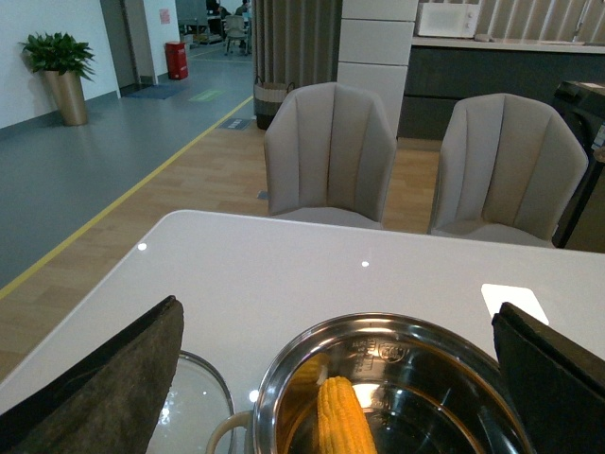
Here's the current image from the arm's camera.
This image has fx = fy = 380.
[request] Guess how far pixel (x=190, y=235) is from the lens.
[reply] About 79.5 centimetres
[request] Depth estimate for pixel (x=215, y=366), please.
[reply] About 50.2 centimetres
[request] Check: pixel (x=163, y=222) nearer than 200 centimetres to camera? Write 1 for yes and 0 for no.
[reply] 1
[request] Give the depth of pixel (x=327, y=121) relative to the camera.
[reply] About 137.8 centimetres
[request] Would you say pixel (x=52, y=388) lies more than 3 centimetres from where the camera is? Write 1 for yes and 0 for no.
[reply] 1
